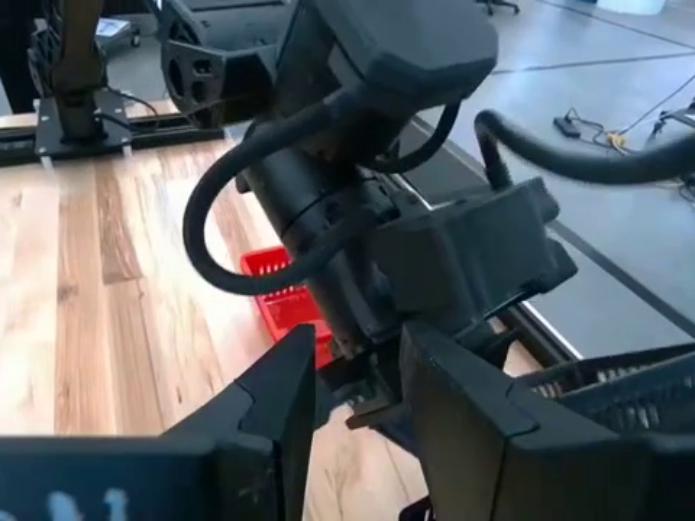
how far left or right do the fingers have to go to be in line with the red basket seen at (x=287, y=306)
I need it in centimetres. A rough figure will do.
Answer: left 4
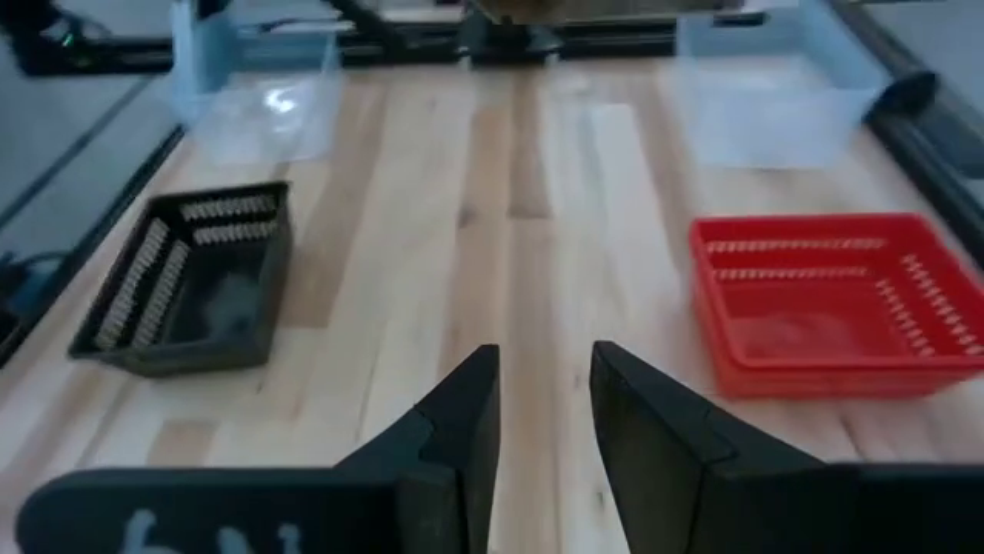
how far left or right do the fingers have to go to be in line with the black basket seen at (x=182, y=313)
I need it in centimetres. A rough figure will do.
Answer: left 26
